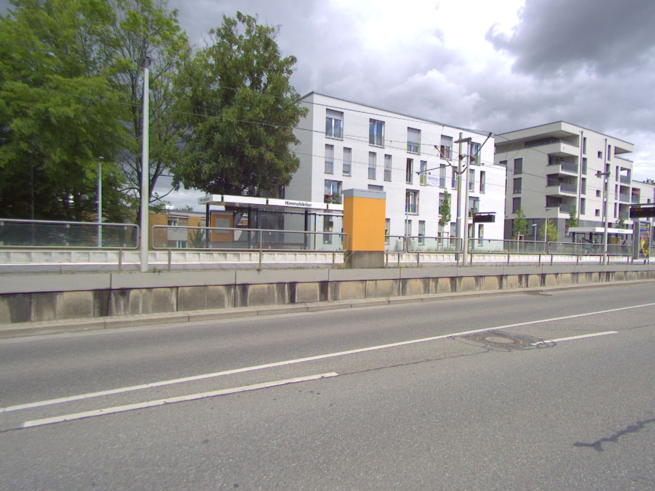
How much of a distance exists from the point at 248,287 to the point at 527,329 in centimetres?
562

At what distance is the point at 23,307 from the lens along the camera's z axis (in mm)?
6751

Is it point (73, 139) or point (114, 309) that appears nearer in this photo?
point (114, 309)

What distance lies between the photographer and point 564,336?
22.9 feet

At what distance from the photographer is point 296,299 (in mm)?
9605

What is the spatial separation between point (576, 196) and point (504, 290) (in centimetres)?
5703

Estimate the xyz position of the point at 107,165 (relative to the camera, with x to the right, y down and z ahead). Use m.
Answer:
(-12.63, -4.42, 23.31)

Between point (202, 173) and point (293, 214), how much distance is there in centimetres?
1613

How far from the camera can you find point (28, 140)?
21.0 m

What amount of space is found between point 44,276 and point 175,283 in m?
2.16

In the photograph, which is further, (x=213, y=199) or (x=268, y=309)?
(x=213, y=199)

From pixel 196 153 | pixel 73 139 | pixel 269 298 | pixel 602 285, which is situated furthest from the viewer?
pixel 73 139

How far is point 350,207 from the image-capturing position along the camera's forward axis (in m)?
10.6

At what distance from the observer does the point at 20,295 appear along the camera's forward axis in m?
6.79

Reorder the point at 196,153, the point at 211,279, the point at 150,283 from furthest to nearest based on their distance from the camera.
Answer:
the point at 196,153, the point at 211,279, the point at 150,283

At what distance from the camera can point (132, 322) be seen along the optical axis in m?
7.26

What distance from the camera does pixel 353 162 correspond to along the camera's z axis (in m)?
37.8

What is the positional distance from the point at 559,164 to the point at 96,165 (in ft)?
191

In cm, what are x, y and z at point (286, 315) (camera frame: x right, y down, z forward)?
(-85, 141, 846)

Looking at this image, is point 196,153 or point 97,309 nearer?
point 97,309

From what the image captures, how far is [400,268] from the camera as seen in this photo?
11489 mm

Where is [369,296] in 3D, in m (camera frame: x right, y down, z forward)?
(1.11, 1.30, 10.83)

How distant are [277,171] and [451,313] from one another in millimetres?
15229
